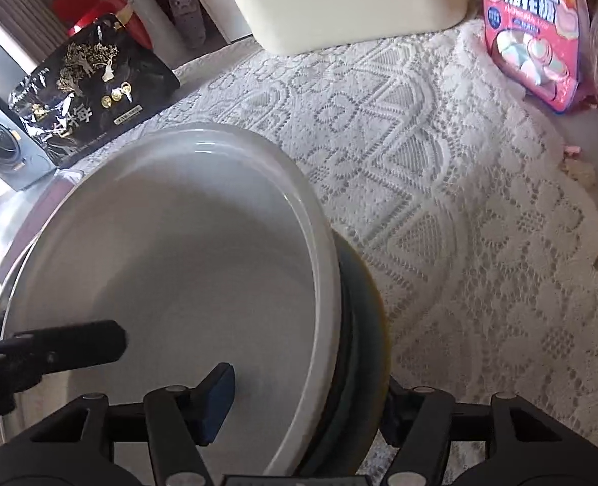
Q1. Compute the depth of the spot at [504, 122] in camera coordinates.
Options: 0.231 metres | 0.354 metres
A1. 0.231 metres

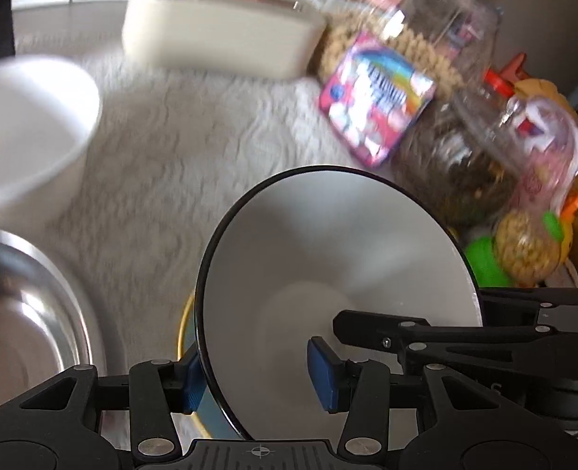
Q2. Compute the depth of the spot at [176, 1] in camera coordinates.
Options: 2.124 metres | 0.294 metres | 0.569 metres | 1.099 metres
A2. 0.294 metres

